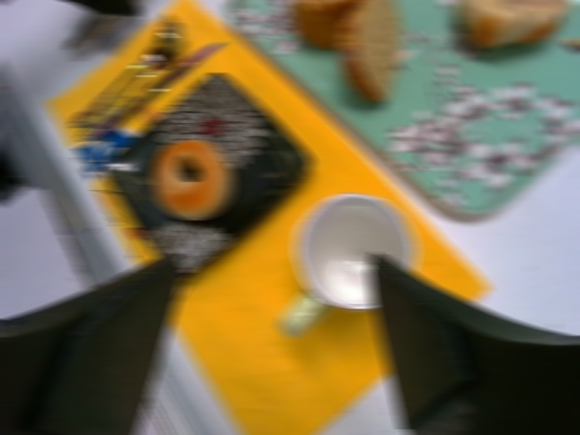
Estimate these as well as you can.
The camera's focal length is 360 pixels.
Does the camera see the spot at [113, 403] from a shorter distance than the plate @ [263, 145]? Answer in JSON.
{"estimate": true}
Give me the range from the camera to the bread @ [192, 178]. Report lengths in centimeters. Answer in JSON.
{"estimate_cm": 39.8}
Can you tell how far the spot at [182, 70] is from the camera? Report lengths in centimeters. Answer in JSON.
{"estimate_cm": 48.1}
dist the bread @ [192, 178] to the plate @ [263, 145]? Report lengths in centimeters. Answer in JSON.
{"estimate_cm": 8.8}
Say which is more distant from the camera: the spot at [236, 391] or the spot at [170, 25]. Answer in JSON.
{"estimate": "spot at [170, 25]"}
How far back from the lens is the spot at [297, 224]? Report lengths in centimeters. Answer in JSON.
{"estimate_cm": 37.6}
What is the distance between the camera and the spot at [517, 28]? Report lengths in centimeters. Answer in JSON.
{"estimate_cm": 35.0}
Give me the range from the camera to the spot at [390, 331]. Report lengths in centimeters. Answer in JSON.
{"estimate_cm": 12.4}
